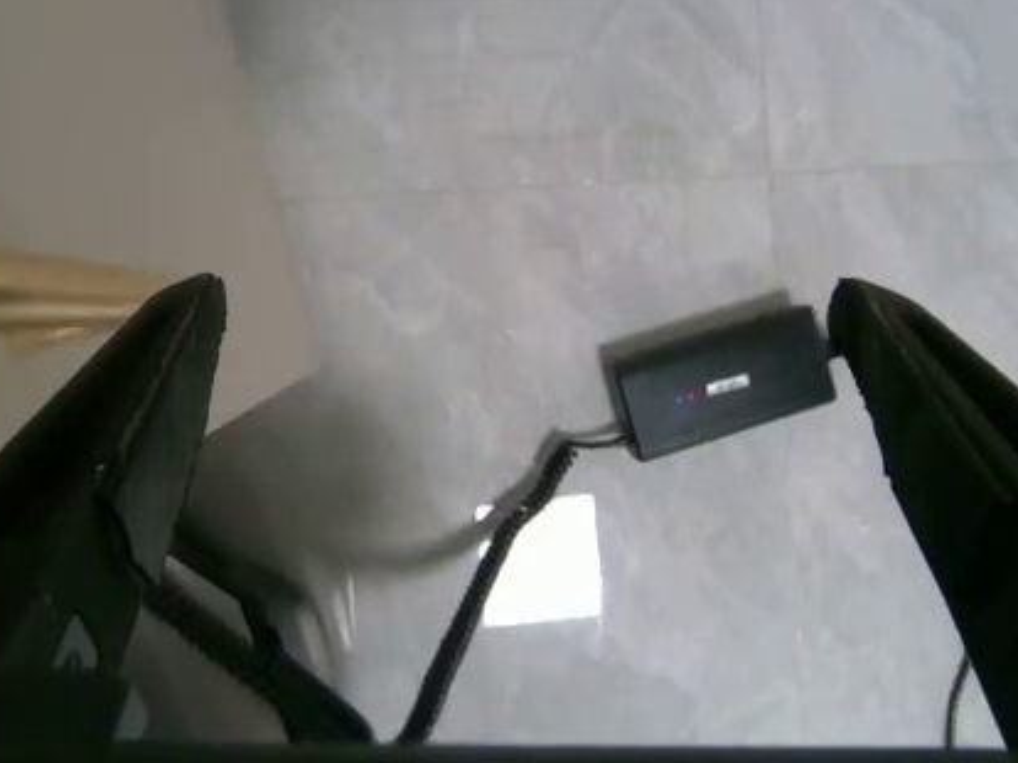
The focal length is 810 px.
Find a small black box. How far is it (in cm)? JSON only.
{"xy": [741, 372], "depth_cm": 75.6}
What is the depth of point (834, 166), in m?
0.815
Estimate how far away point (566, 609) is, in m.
0.795
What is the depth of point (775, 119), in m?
0.810
